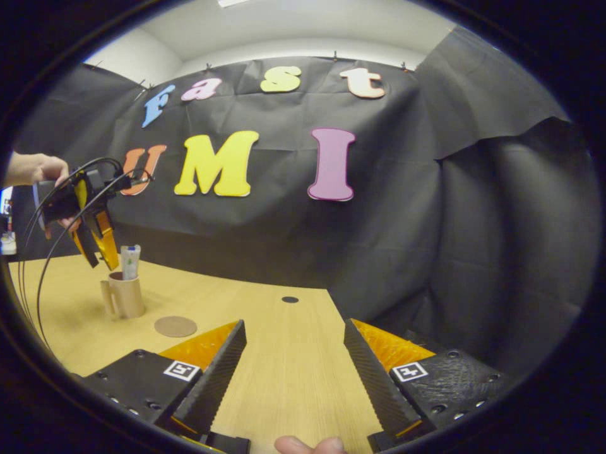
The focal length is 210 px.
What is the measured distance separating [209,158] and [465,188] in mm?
1010

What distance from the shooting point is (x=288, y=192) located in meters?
0.72

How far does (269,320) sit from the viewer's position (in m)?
0.47

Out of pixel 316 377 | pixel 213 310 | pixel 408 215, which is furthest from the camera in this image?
pixel 408 215

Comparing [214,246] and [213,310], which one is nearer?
[213,310]

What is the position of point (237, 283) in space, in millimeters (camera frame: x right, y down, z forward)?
(-251, 243, 715)

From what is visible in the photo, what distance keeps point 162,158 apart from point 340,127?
2.832 feet

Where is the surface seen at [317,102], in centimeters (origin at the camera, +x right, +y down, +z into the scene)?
(6.9, -64.4, 75.5)

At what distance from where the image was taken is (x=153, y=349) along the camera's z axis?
0.760 ft

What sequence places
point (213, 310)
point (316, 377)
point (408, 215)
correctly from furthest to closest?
point (408, 215) > point (213, 310) > point (316, 377)

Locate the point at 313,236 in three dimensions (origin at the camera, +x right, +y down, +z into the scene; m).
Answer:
(0.038, 0.037, 0.724)

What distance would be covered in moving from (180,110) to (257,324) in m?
1.24

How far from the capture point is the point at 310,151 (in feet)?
2.35

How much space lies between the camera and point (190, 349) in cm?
8.6

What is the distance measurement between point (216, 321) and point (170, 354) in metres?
0.40

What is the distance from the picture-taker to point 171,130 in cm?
80.1

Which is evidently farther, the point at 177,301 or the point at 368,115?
the point at 368,115

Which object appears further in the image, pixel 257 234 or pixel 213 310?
pixel 257 234

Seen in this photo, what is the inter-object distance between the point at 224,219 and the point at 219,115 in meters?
0.61

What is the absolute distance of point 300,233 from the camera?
0.73 metres

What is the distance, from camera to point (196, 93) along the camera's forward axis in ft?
2.67

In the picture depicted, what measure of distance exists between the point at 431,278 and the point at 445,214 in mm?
272

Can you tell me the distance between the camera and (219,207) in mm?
746
